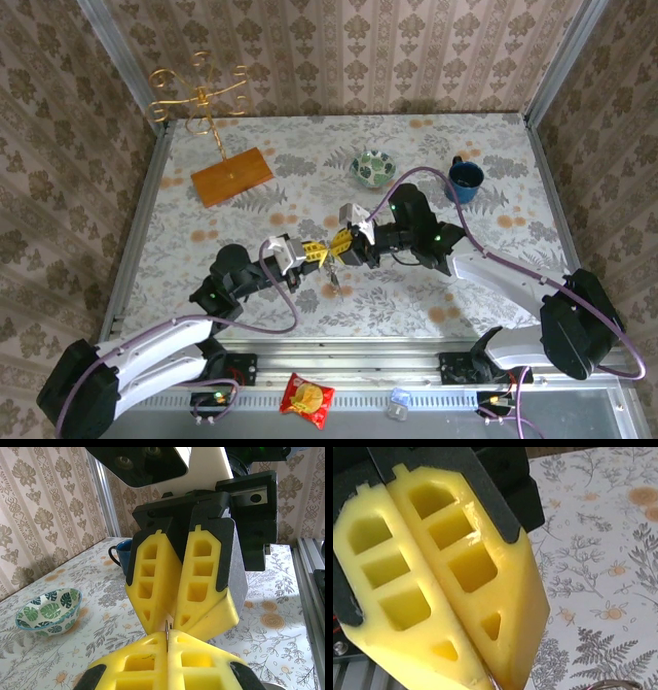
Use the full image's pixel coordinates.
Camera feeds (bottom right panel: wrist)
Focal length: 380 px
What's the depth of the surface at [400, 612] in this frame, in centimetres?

In camera coordinates, the surface at [400, 612] has a depth of 9.7 cm.

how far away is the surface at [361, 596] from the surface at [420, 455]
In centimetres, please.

A straight line from the surface at [420, 455] to the surface at [361, 596] would be 4.4 cm long.

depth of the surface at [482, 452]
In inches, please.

The distance between the lens and the surface at [482, 452] is 5.5 in.

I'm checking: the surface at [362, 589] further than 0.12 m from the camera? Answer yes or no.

No

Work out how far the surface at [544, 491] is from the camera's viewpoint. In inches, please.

The surface at [544, 491] appears at a camera distance of 20.4 in.

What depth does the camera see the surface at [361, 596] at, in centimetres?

Measured from the camera, the surface at [361, 596] is 9.5 cm away.

